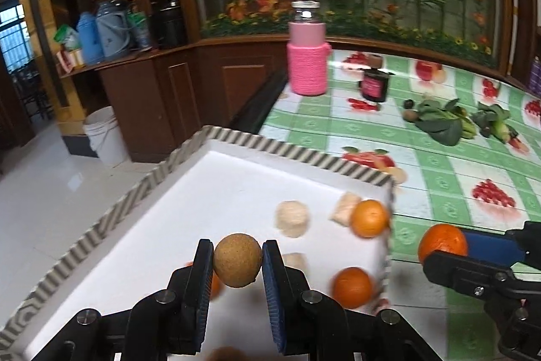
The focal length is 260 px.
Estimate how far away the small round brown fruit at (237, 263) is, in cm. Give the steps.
Real size: about 2.5 cm
Edge pixels: (237, 233), (237, 288)
Apparent size = 288 - 233 = 55 px
Distance from the camera = focal length * real size / apparent size = 260 * 2.5 / 55 = 11.8 cm
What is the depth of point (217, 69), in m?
1.329
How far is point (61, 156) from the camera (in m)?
2.055
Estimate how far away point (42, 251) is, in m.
1.203
